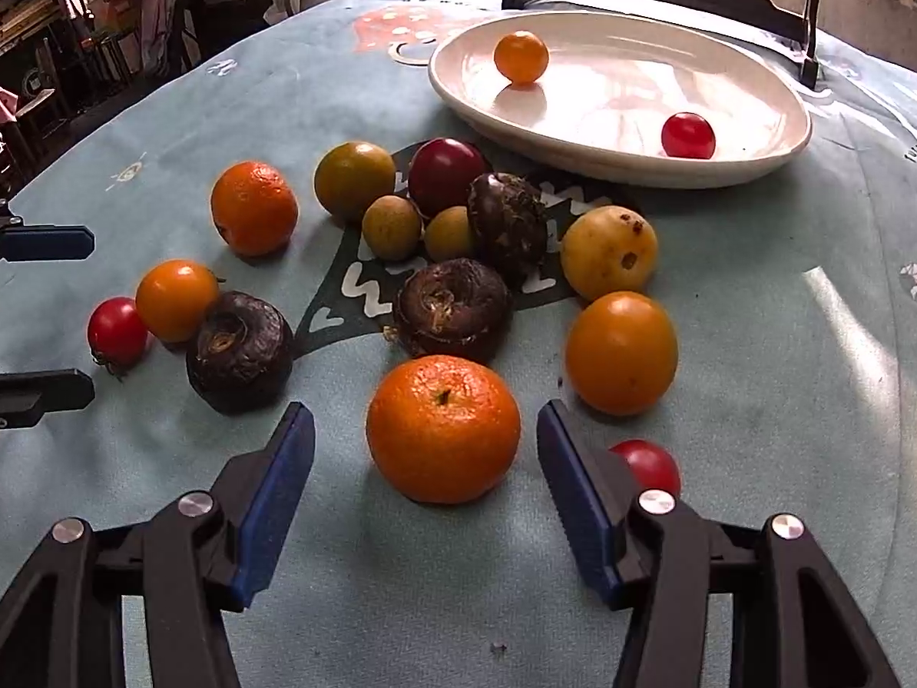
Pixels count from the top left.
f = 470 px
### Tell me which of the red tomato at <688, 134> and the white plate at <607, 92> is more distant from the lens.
the white plate

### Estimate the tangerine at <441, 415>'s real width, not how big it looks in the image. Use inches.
around 1.7in

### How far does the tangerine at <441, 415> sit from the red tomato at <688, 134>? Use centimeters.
around 18.9cm

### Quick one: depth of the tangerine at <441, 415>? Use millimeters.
around 121mm

